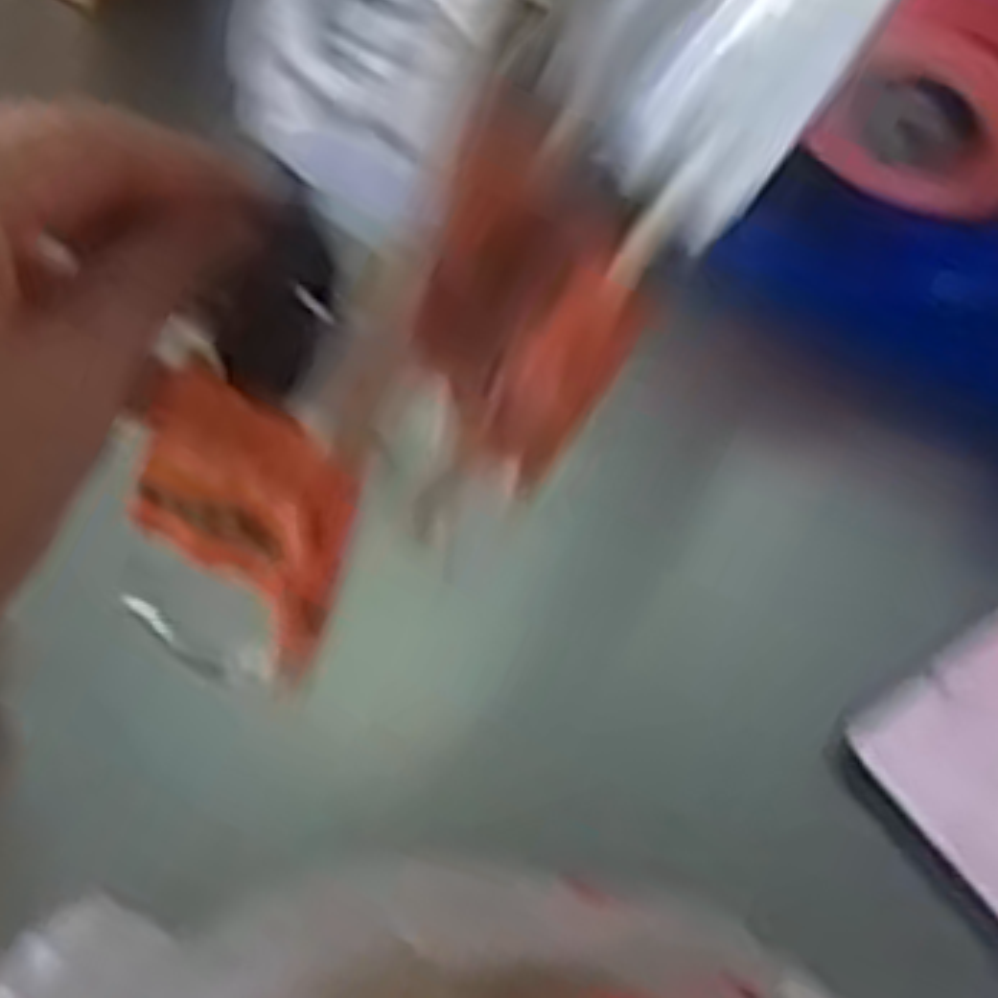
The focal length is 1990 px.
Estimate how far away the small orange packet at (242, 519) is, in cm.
39.0
